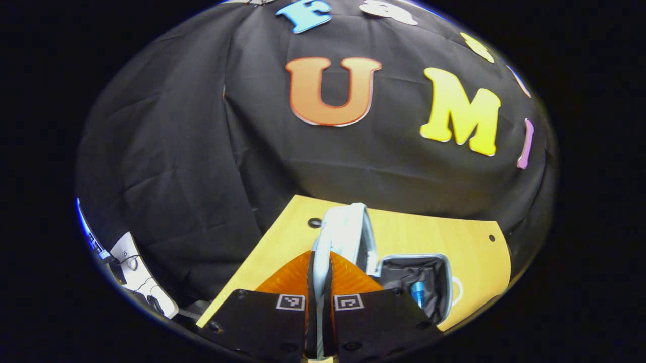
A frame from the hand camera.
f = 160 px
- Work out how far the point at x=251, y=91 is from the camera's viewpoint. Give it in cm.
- 43.6 cm.
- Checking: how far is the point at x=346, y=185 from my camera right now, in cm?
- 57.7 cm.
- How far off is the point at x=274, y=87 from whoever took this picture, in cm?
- 43.6 cm.
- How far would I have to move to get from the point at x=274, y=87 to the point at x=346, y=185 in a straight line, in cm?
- 47.6 cm.
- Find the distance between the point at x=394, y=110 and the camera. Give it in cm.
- 39.3 cm.
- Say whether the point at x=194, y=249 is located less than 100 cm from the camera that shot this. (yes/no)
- Yes.
